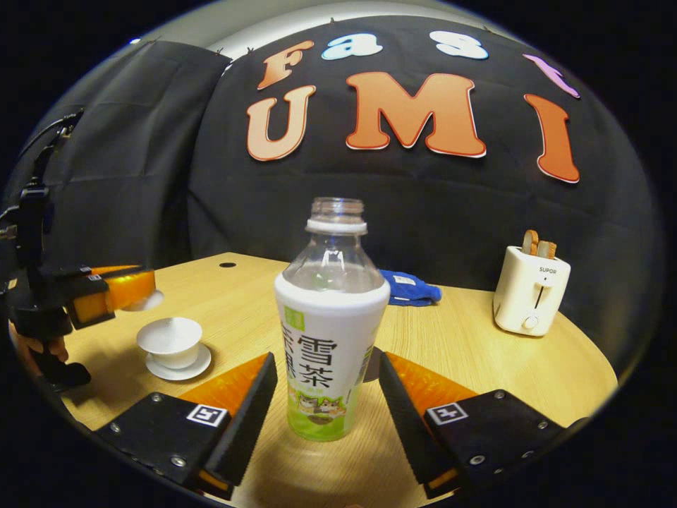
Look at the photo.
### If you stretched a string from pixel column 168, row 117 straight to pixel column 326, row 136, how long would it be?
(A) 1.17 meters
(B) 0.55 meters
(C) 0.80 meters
(C)

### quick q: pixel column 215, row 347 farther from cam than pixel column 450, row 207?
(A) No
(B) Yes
(A)

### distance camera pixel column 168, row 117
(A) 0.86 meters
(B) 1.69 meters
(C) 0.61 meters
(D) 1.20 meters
(C)

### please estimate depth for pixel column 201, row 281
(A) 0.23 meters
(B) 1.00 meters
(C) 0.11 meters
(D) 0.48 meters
(D)

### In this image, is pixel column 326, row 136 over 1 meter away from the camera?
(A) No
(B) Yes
(A)

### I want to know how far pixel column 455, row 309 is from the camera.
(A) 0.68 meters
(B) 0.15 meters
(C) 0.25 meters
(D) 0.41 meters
(D)

